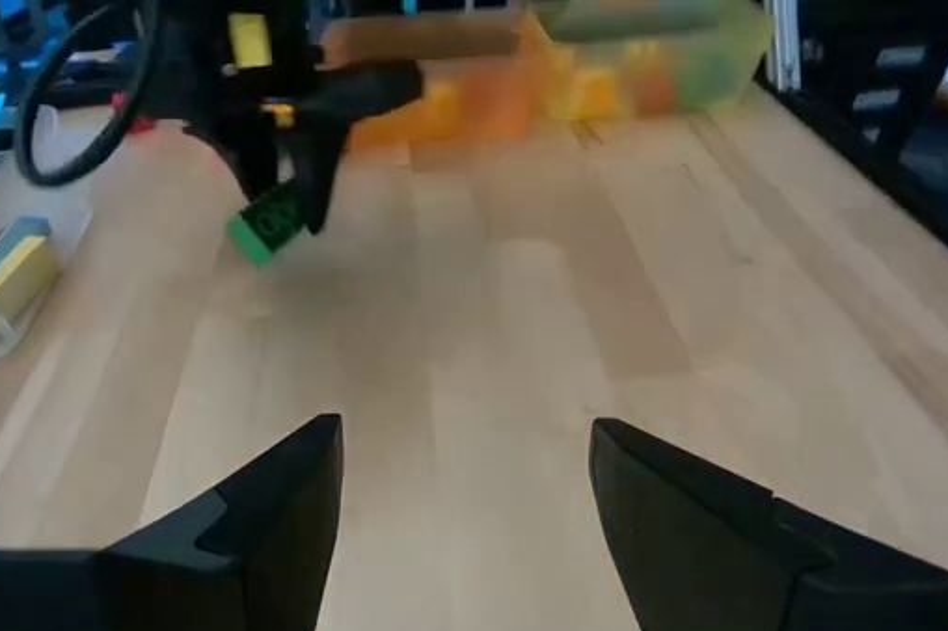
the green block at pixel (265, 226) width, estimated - 4.1 centimetres
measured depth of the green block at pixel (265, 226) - 35.9 centimetres
